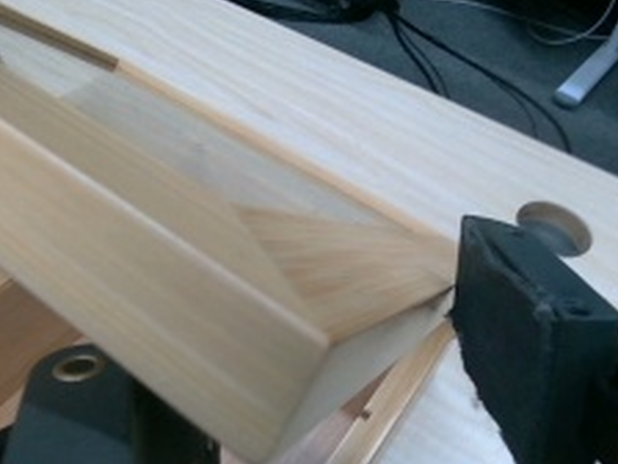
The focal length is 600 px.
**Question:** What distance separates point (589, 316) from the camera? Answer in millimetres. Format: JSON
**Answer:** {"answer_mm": 71}

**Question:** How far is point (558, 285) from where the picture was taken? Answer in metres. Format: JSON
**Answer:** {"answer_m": 0.077}

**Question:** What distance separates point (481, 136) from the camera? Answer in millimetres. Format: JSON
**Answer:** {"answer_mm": 462}

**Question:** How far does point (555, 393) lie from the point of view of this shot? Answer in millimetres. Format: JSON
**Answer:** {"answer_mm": 73}

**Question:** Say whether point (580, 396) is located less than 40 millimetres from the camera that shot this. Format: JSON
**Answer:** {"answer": false}

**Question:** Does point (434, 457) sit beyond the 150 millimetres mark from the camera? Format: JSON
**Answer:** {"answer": true}

